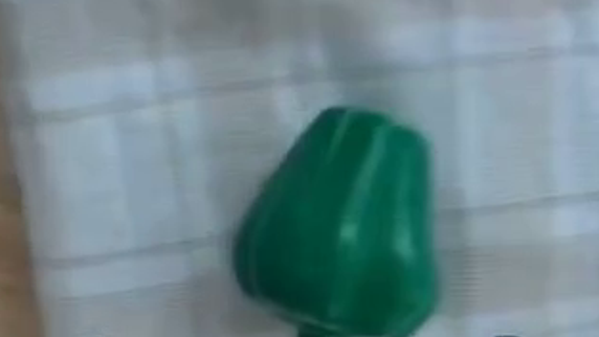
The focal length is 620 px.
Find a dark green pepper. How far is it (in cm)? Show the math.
Position in the image: (335, 253)
Edge pixels: (236, 238), (429, 224)
Apparent size = √((429 − 236)² + (238 − 224)²) = 194 px
Actual size ≈ 4.8 cm
Depth = focal length × actual size / apparent size = 620 × 4.8 / 194 = 15.3 cm
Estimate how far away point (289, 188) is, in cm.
15.1
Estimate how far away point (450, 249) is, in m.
0.17
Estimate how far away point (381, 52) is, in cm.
15.6
